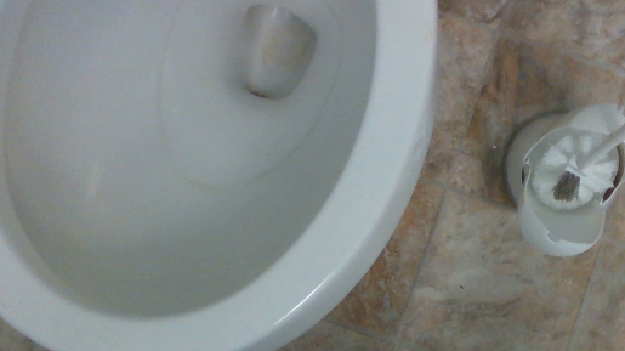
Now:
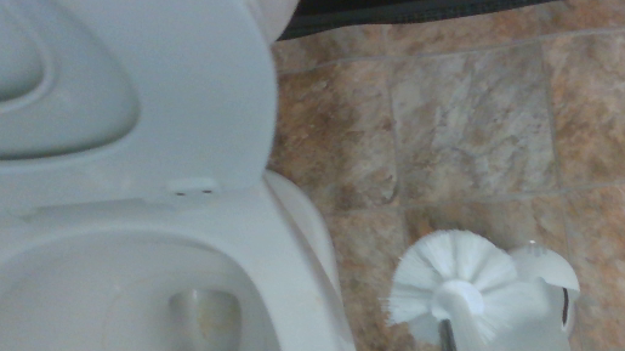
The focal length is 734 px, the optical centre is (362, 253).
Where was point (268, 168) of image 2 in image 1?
out of view
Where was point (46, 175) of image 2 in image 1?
out of view
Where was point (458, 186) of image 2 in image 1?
[561, 34]
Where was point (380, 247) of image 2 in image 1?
[460, 61]
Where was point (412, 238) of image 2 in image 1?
[494, 66]
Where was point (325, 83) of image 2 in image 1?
out of view
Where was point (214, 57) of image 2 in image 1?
out of view
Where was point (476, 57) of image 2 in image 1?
out of view
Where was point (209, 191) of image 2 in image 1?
out of view
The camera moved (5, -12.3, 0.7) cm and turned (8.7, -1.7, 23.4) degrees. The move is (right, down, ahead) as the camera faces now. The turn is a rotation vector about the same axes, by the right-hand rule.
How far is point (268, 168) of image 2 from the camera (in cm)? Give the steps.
Match in image 1: out of view, so can't triangulate
Depth by eye ≈ 93.0 cm
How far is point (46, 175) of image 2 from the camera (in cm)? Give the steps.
Match in image 1: out of view, so can't triangulate
Depth by eye ≈ 49.0 cm
